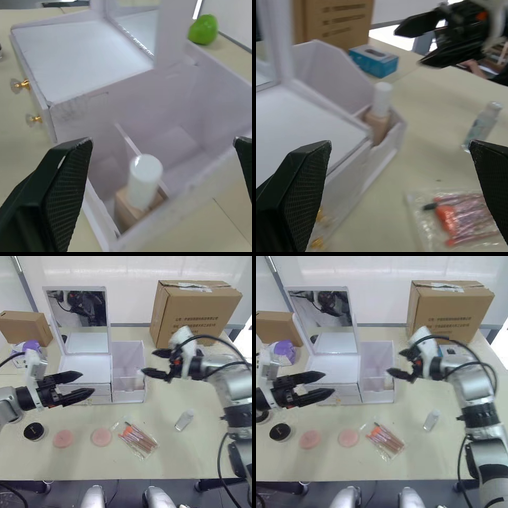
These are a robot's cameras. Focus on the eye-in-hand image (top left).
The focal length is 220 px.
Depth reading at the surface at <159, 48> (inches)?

Approximately 8.3 inches.

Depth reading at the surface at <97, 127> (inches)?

Approximately 9.3 inches.

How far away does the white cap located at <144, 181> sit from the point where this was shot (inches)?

Approximately 6.2 inches.

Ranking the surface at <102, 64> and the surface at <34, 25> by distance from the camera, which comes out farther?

The surface at <34, 25>.

